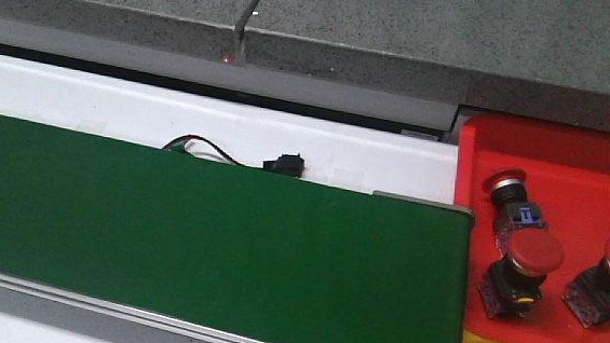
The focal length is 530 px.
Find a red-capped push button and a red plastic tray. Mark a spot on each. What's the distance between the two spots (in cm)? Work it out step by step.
Red-capped push button: pixel (537, 254), depth ≈ 37.7 cm
Red plastic tray: pixel (565, 159), depth ≈ 52.0 cm
Offset across the image ≈ 13.5 cm
Depth offset = 52.0 − 37.7 = 14.3 cm
Total distance = √(offset across the image² + depth offset²) = √(13.5² + 14.3²) = 19.7 cm
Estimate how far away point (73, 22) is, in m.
0.572
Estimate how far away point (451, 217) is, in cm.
40.7
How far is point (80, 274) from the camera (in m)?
0.379
